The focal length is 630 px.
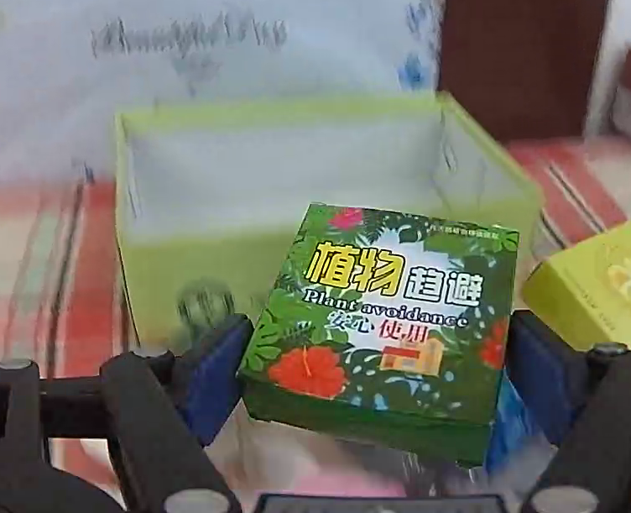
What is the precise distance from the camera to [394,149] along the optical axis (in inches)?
20.73

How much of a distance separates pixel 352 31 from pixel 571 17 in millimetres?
247

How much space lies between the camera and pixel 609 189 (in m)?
0.573

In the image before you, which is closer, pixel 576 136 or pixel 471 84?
pixel 471 84

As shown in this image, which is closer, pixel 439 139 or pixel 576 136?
pixel 439 139

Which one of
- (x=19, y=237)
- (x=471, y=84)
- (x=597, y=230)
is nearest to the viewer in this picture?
(x=19, y=237)

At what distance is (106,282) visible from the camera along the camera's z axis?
0.440 meters

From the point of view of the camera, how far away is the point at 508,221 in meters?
0.402

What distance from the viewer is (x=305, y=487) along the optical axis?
297 mm

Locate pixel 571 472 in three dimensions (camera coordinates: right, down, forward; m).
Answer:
(0.030, 0.027, 0.067)

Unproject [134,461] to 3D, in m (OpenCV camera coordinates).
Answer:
(-0.023, 0.026, 0.074)

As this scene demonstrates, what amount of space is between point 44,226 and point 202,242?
0.716 ft

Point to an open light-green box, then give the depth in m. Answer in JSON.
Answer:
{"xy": [322, 183], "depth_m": 0.526}

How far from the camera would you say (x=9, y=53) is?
473mm

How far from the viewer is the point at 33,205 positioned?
514mm

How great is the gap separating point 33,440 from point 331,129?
1.462 feet

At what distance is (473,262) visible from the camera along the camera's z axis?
143mm

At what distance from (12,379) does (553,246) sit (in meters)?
0.483
